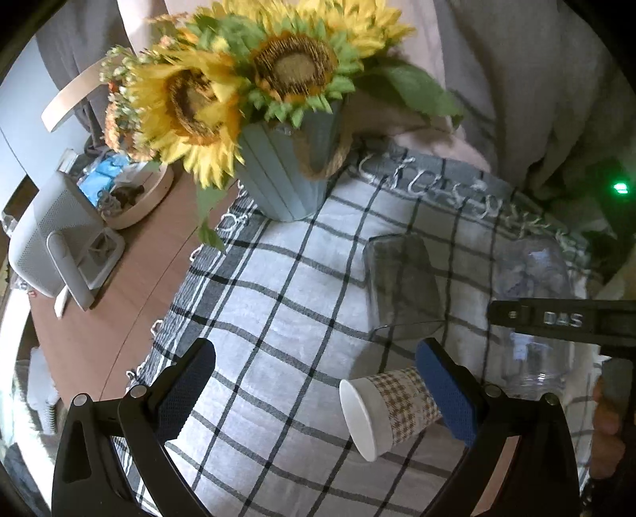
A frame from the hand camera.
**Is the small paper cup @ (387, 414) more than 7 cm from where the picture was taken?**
Yes

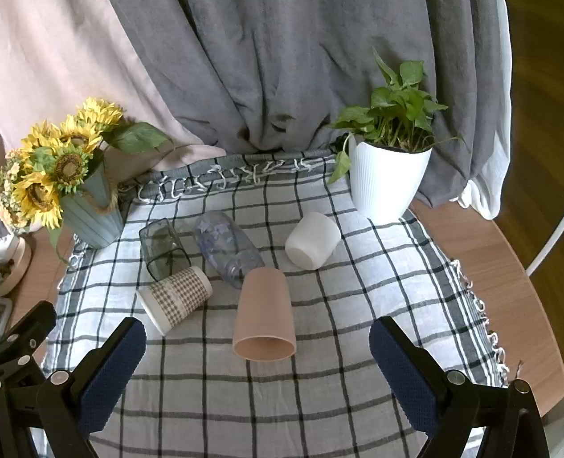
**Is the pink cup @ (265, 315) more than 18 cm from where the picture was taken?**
Yes

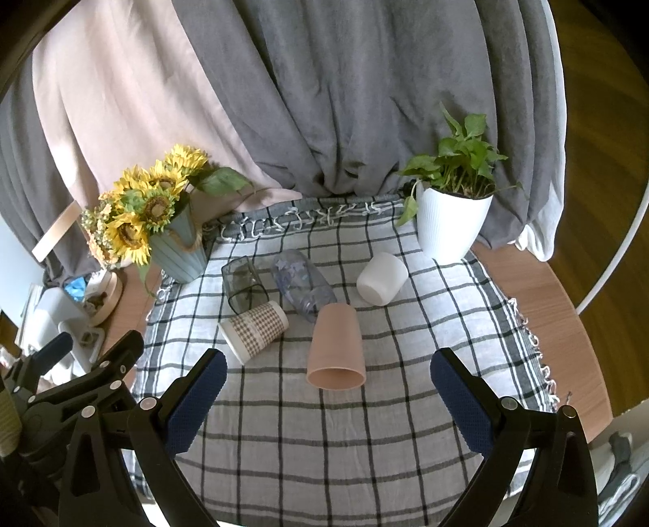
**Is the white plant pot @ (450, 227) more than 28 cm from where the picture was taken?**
Yes

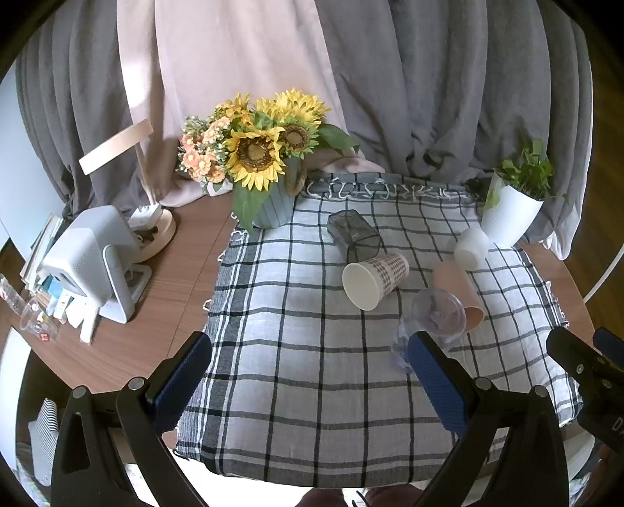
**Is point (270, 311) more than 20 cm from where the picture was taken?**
Yes

